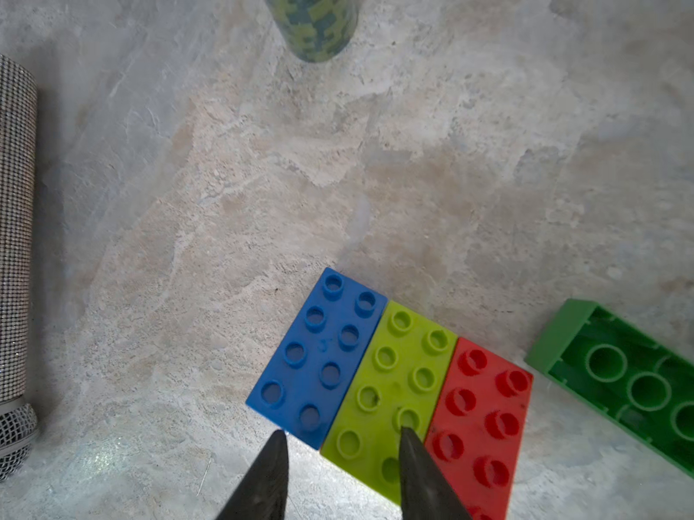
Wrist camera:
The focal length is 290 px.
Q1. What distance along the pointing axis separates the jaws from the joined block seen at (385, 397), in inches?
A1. Around 0.6 in forward.

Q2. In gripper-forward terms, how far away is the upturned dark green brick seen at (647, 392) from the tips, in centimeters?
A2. Approx. 1.2 cm.

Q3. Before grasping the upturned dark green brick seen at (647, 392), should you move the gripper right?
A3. yes

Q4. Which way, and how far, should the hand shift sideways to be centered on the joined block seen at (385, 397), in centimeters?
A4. Estimate: 1.6 cm to the right.

